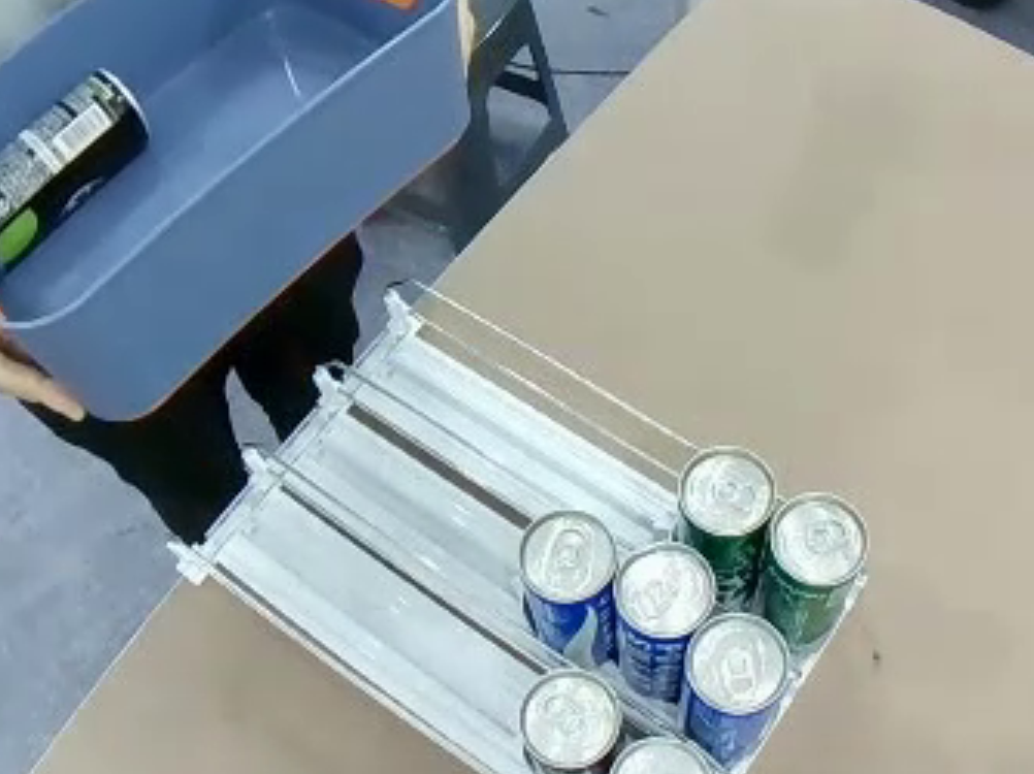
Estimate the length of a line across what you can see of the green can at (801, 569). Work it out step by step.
Actual span ≈ 4.6 cm
Edges: (766, 564), (855, 578)
Span in pixels = √((855 - 766)² + (578 - 564)²) = 90 px
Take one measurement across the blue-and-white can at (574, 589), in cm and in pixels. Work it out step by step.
Actual span ≈ 4.4 cm
Edges: (524, 589), (611, 589)
Span in pixels = 611 - 524 = 87 px
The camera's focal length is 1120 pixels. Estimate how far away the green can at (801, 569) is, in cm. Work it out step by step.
Depth = focal length × actual span / span in pixels = 1120 × 4.6 / 90 = 57.2 cm
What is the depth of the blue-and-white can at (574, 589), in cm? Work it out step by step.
Depth = focal length × actual span / span in pixels = 1120 × 4.4 / 87 = 56.6 cm
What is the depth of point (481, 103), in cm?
168.6
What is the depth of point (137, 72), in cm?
59.8
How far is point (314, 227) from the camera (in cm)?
56.5
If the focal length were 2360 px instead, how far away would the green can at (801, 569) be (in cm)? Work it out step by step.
Depth = focal length × actual span / span in pixels = 2360 × 4.6 / 90 = 120.6 cm
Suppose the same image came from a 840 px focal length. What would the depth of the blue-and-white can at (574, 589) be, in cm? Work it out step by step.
Depth = focal length × actual span / span in pixels = 840 × 4.4 / 87 = 42.5 cm
